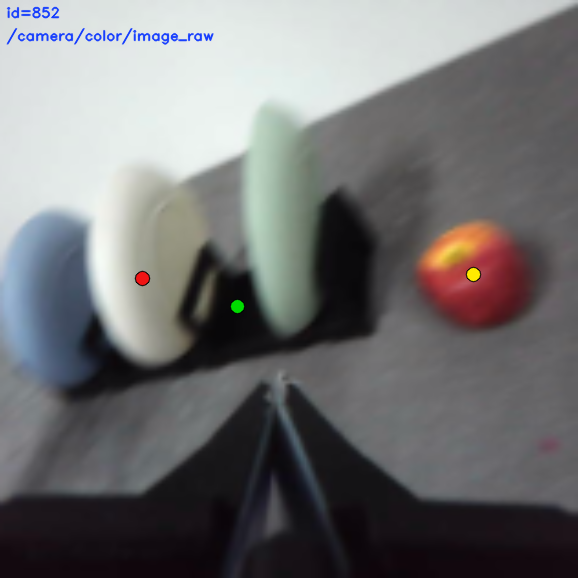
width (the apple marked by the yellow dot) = 71 millimeters
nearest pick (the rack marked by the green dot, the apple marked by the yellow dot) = The apple
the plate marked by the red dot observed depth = 469 millimeters
